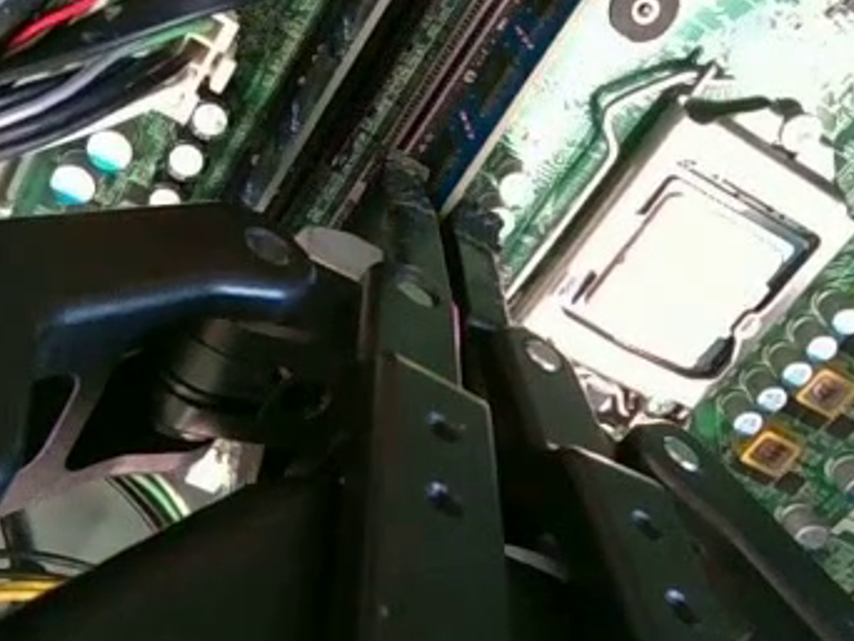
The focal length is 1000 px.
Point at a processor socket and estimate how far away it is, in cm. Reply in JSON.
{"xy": [702, 235], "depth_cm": 18.6}
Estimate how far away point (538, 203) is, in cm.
18.6
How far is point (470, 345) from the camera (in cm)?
13.4
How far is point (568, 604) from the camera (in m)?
0.089
